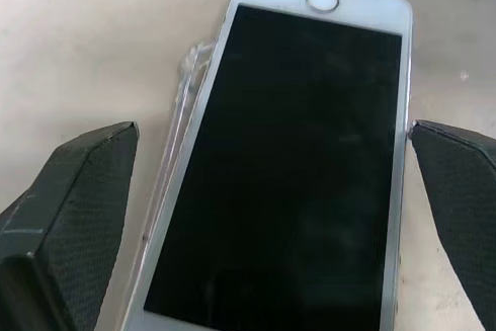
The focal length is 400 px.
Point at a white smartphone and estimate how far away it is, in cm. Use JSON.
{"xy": [269, 264], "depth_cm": 8.9}
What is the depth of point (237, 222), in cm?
9.4
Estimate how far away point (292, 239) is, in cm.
9.2
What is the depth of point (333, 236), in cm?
9.2
